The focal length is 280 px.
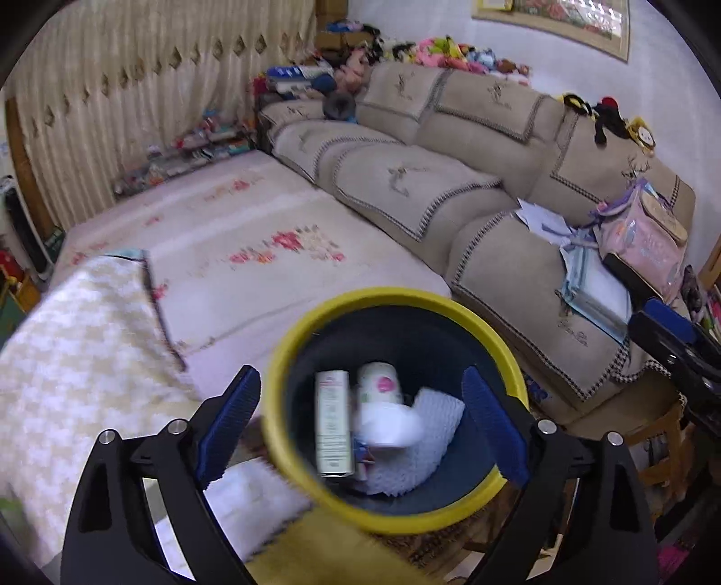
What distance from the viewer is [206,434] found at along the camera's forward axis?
64mm

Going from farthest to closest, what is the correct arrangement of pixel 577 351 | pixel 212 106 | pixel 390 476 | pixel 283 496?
pixel 212 106
pixel 577 351
pixel 390 476
pixel 283 496

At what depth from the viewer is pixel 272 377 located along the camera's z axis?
0.210 metres

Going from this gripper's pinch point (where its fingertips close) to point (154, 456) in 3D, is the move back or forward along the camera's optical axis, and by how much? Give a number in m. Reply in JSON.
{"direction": "back", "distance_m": 0.080}

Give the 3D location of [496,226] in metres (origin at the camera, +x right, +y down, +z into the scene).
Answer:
(0.442, -0.225, 0.789)

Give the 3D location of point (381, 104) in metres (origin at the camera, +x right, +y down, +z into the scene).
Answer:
(0.156, -1.272, 1.515)

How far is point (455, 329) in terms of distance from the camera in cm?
28.1

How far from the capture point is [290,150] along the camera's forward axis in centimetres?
149.6

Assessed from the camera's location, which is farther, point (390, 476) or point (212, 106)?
point (212, 106)

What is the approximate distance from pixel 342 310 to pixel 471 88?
150.1 cm

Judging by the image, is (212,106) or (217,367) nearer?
(217,367)

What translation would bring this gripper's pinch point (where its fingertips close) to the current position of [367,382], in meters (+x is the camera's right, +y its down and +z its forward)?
(0.013, 0.074, 0.209)

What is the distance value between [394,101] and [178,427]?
190.8cm

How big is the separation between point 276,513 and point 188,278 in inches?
40.99

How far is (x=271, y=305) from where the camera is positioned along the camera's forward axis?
2.862 ft

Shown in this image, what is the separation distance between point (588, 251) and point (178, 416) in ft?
3.295

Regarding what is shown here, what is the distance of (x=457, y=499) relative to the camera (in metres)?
0.176

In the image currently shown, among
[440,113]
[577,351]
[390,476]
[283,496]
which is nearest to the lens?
[283,496]

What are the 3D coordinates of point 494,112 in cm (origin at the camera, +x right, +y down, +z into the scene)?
(67.1, -90.8, 102.4)

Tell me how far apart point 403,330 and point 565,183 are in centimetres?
114.4

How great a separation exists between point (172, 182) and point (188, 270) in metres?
1.188

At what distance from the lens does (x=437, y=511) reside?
0.522 ft

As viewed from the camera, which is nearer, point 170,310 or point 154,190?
point 170,310

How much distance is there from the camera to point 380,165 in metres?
1.067

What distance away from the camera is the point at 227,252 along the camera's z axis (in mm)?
1052

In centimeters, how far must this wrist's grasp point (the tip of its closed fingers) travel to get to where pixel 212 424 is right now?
7.5

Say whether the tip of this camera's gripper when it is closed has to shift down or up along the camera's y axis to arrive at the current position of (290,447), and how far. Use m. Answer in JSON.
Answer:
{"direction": "down", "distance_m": 0.077}
